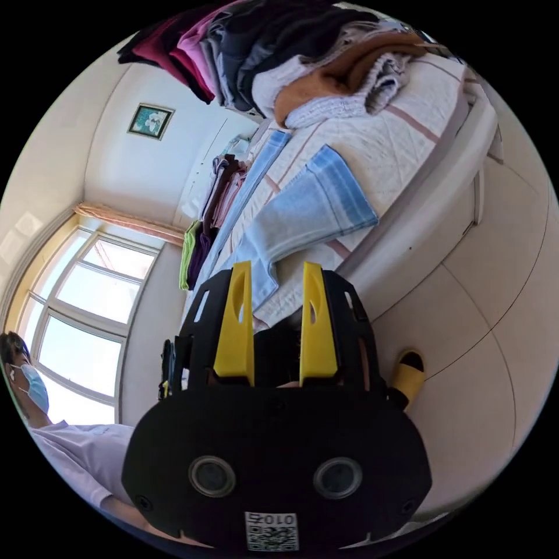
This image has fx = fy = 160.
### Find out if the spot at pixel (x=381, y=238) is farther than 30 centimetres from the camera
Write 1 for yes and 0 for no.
0

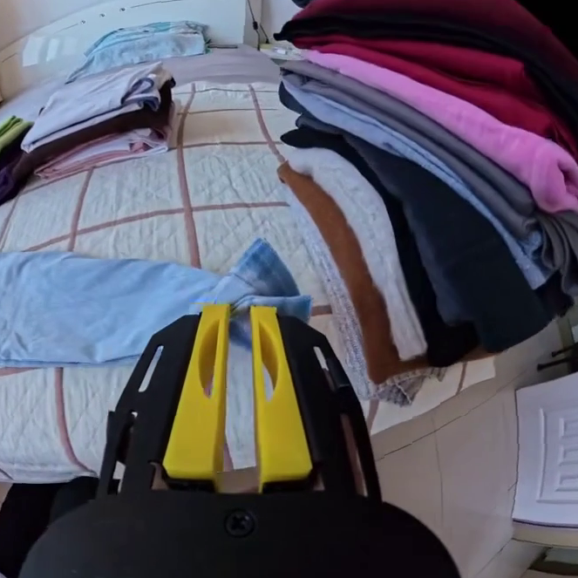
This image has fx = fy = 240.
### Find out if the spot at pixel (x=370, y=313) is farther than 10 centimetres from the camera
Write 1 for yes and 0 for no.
1

